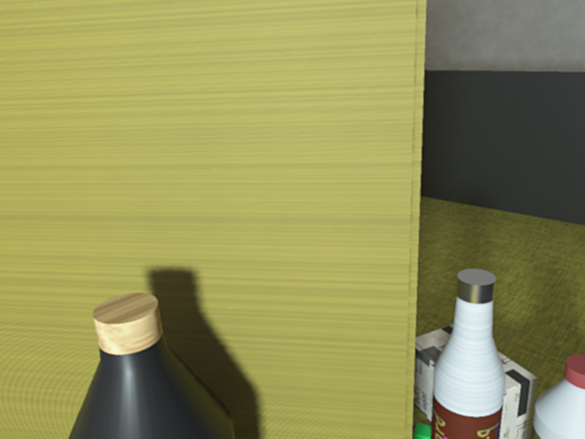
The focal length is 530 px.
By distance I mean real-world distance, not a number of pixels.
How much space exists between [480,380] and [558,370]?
30.7 centimetres

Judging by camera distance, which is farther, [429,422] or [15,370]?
[429,422]

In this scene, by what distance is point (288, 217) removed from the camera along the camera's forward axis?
29.1 centimetres

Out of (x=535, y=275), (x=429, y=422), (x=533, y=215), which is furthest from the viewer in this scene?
(x=533, y=215)

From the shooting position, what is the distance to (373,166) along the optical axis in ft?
0.896

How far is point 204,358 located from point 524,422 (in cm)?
39.5

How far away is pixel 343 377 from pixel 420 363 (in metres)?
0.308

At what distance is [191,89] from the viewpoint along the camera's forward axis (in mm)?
275

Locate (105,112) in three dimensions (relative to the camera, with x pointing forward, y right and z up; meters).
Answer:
(0.287, -0.101, 0.058)

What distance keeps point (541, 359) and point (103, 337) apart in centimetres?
63.2

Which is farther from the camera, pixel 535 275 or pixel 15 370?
pixel 535 275

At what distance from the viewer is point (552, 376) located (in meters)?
0.669

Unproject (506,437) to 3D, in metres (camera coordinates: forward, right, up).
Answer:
(0.553, 0.223, -0.227)

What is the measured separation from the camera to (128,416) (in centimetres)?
24.4

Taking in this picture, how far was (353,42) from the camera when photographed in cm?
25.4

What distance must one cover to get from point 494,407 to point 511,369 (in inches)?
4.92

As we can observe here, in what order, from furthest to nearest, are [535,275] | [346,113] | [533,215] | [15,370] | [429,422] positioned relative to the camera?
[533,215]
[535,275]
[429,422]
[15,370]
[346,113]

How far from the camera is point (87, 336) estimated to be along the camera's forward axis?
0.344 m

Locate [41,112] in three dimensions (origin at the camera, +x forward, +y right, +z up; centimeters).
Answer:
(29.4, -13.9, 5.9)

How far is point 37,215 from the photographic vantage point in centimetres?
31.8

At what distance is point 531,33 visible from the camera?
234.7 cm

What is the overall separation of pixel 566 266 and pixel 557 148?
0.960 feet
